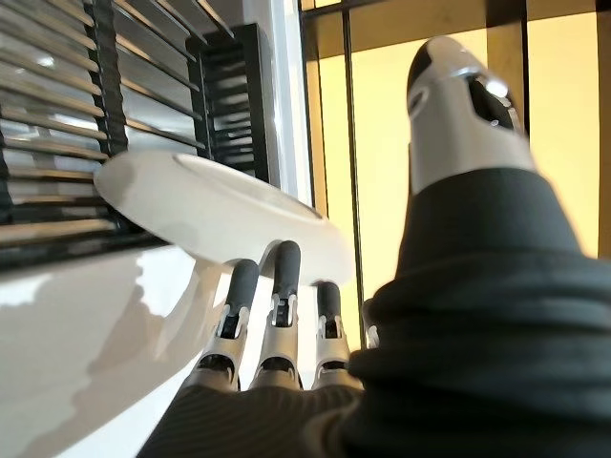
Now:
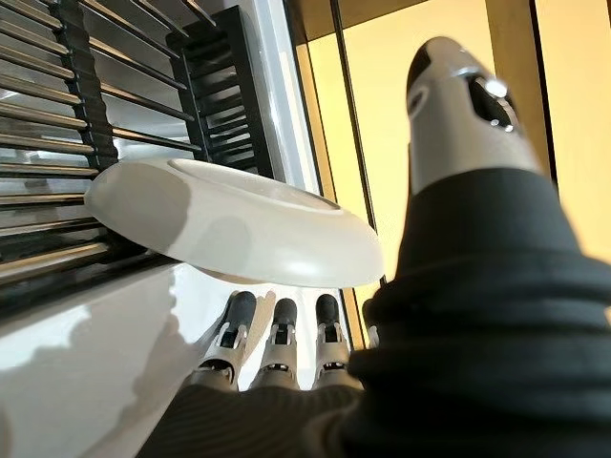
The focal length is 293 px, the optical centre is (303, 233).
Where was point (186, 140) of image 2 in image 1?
[192, 137]
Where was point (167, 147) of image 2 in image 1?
[174, 141]
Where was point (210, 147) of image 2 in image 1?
[214, 146]
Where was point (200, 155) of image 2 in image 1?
[203, 152]
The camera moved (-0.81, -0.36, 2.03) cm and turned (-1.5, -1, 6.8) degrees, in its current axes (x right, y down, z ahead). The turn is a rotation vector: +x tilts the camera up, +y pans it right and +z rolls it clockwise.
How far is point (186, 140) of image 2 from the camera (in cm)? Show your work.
In image 1: (192, 137)
Lens distortion: small
Without the rotation = (192, 137) rotated by (1.5, 1, -6.8) degrees = (186, 143)
Disparity in y = 143 − 140 = 3 px, too small to triangulate
Depth ≈ 29.7 cm
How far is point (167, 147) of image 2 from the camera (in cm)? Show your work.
In image 1: (174, 141)
Lens distortion: small
Without the rotation = (174, 141) rotated by (1.5, 1, -6.8) degrees = (169, 149)
Disparity in x = 169 − 167 = 2 px, too small to triangulate
Depth ≈ 26.8 cm
